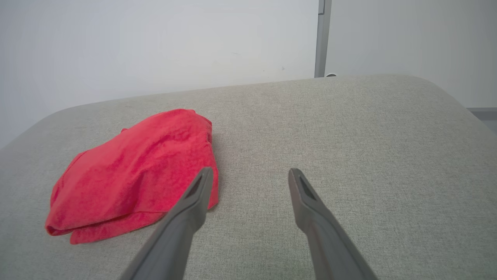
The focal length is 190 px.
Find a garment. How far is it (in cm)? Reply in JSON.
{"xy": [123, 183], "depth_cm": 20.9}
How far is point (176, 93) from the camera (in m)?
0.497
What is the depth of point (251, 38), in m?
0.605
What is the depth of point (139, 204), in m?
0.217
